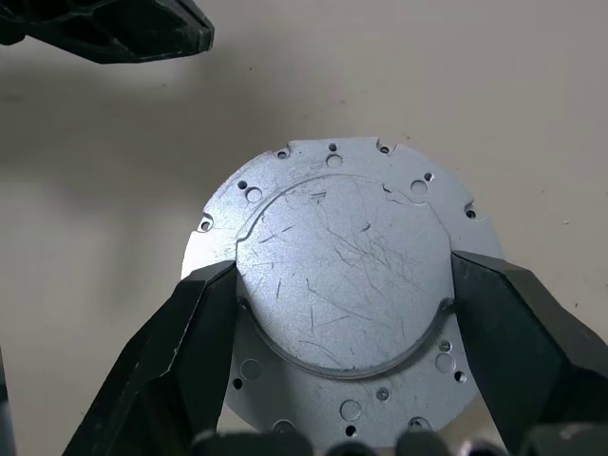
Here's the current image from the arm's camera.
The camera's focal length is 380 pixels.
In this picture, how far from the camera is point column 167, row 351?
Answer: Approx. 6.3 centimeters
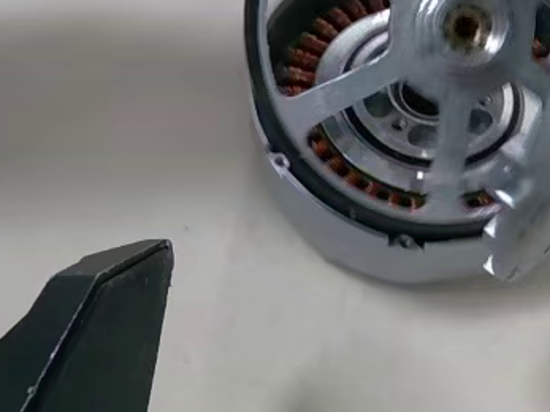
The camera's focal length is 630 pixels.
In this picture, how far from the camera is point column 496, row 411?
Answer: Approx. 15.7 centimeters
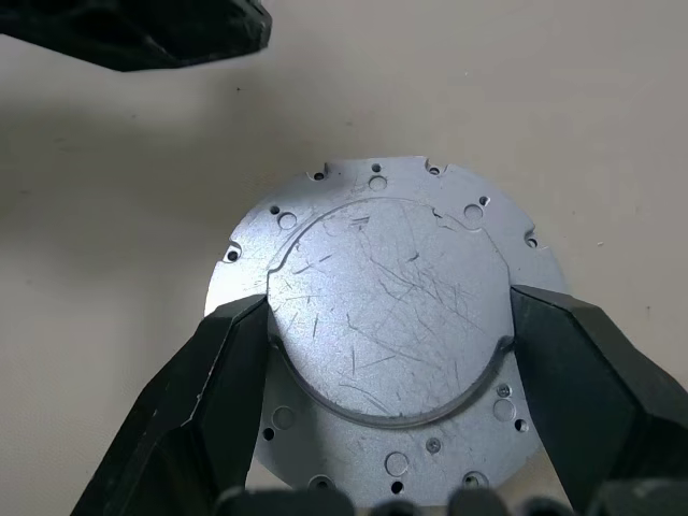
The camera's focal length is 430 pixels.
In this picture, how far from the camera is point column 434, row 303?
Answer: Approx. 9.8 centimeters
